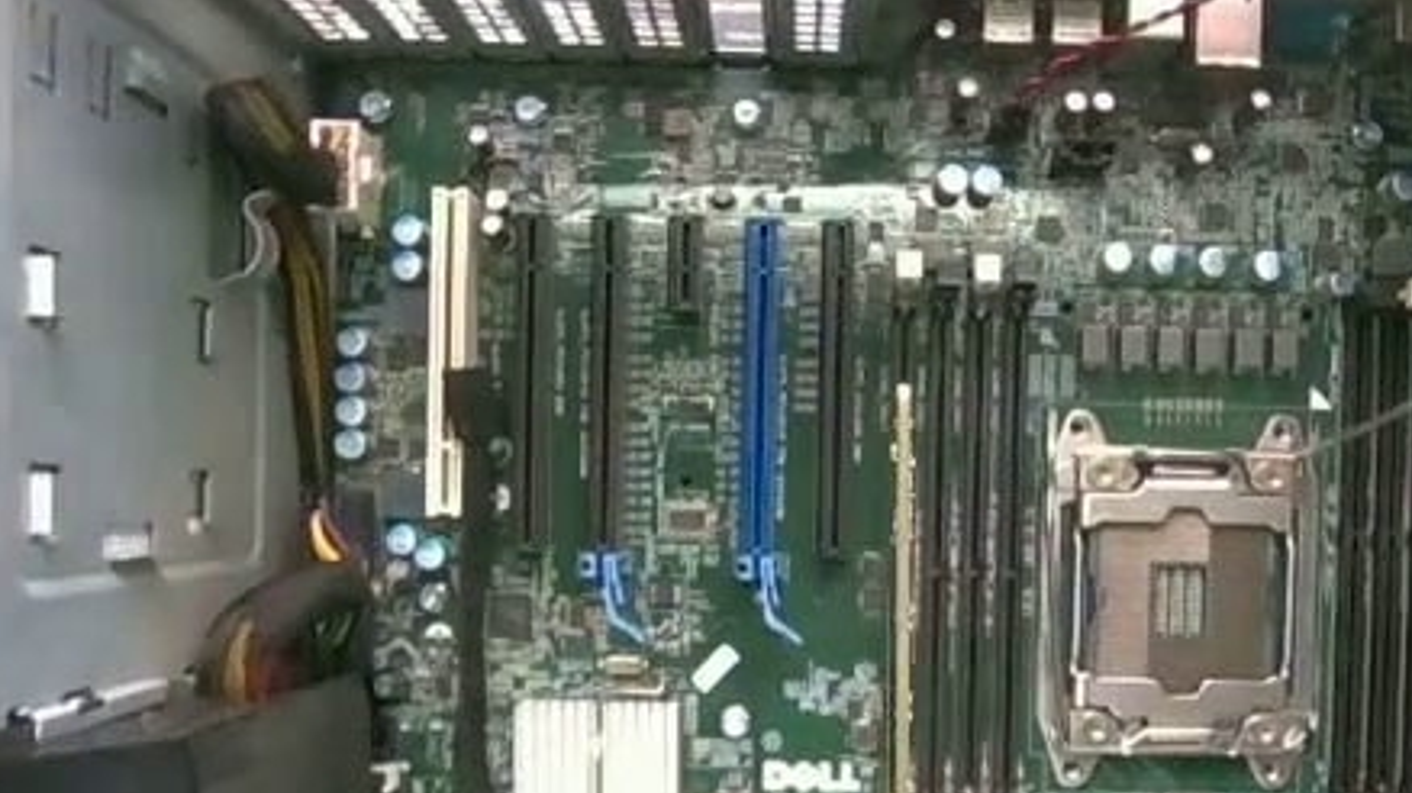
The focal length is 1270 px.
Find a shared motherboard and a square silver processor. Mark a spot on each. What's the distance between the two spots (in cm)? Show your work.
Shared motherboard: at (1165, 314), depth ≈ 35.0 cm
Square silver processor: at (1178, 588), depth ≈ 35.0 cm
Difference across the image ≈ 7.6 cm
Depth difference = 35.0 - 35.0 = 0.0 cm
Total distance = √(difference across the image² + depth difference²) = √(7.6² + 0.0²) = 7.6 cm
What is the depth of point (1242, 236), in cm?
35.1
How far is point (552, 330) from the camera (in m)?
0.34
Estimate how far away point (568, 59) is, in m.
0.34
